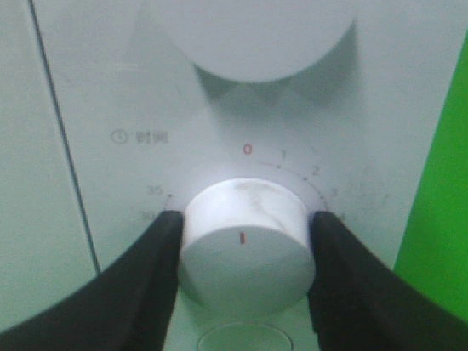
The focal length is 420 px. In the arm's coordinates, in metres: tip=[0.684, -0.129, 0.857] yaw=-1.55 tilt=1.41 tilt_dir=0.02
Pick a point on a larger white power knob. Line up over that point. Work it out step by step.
Larger white power knob: at (254, 2)
Where the gripper would land: (246, 241)
Offset right in the image ≈ 0.003 m
Offset up in the image ≈ -0.015 m (measured in the arm's xy plane; from this camera angle, the point appears above the landing spot)
Image right, in the arm's axes = (cos(yaw), sin(yaw)) = (cos(-1.55), sin(-1.55)) = (0.021, -1.000)
Image up, in the arm's axes = (-sin(yaw), cos(yaw)) = (1.000, 0.021)
Move = offset right × image right + offset up × image up = 0.003 × (0.021, -1.000) + (-0.015) × (1.000, 0.021) = (-0.015, -0.003) m
Target = tip + move = (0.684, -0.129) + (-0.015, -0.003) = (0.669, -0.132) m
Length of the move = √((-0.015)² + (-0.003)²) = 0.015 m
Lined up already (within 0.02 m)? 0.015 < 0.02, so yes
